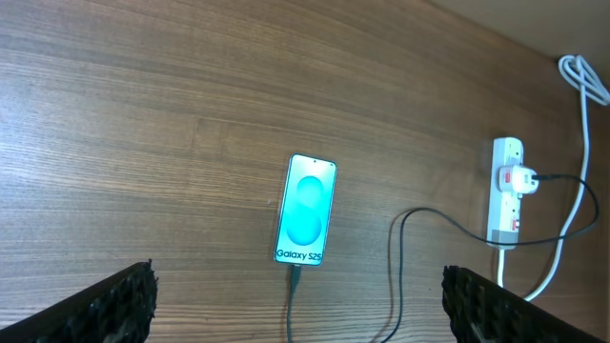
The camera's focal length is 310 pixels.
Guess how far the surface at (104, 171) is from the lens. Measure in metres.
0.337 m

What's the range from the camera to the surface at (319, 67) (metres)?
0.448 m

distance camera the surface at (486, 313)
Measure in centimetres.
7.8 cm

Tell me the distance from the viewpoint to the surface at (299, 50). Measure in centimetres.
43.7 cm

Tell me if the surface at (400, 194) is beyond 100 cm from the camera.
no

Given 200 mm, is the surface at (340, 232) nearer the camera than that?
no

